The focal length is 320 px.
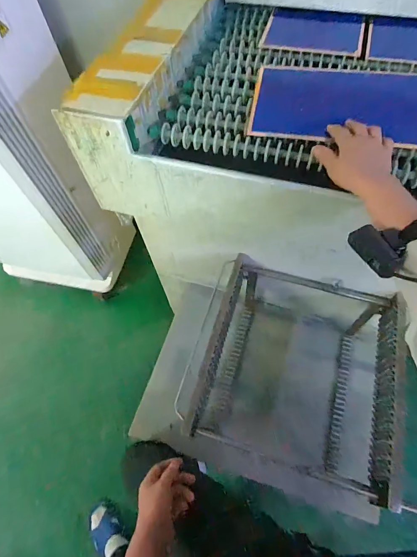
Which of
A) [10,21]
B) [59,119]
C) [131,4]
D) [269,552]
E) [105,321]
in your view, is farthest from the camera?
[105,321]

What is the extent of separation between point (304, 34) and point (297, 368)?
849 millimetres

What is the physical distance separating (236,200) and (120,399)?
4.364 ft

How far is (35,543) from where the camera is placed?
1.209 meters

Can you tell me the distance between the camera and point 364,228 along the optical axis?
0.404 meters

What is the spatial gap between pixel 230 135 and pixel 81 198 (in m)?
0.706

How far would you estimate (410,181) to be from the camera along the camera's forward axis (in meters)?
0.547

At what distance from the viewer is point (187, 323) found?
0.952m

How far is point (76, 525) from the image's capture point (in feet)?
4.246

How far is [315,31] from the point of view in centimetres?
77.4

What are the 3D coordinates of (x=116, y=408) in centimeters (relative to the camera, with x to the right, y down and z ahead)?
(-44.8, 63.2, 156.4)

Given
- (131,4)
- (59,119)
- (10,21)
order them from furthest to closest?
(131,4)
(10,21)
(59,119)

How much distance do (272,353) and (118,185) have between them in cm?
58.4

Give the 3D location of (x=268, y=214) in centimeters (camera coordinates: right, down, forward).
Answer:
(11.8, -12.5, 62.7)

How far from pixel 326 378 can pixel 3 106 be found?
1.058 m

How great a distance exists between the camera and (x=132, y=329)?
1680mm

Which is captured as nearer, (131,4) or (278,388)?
(278,388)

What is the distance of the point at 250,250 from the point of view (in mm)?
744

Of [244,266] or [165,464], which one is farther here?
[244,266]

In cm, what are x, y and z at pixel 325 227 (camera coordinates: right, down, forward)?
(23.2, -10.2, 63.5)

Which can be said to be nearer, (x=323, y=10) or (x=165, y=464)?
(x=165, y=464)

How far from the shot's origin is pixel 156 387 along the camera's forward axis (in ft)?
2.921

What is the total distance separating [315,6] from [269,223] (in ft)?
1.911
